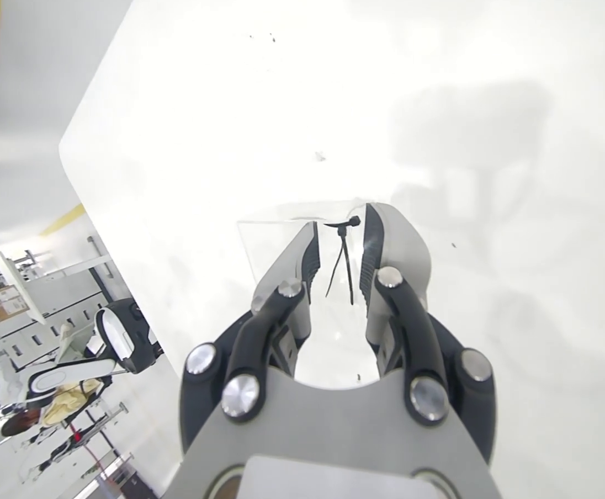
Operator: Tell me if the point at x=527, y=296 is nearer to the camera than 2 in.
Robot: No
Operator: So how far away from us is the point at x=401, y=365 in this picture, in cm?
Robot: Maybe 7.0 cm.
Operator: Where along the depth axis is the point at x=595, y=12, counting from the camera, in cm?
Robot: Somewhere near 6.9 cm.
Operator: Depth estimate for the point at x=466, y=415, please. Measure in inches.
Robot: It's roughly 2.3 in from the lens.
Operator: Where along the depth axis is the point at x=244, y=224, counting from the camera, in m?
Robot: Roughly 0.252 m from the viewpoint.
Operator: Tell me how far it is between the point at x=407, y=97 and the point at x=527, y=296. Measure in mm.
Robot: Around 131 mm.
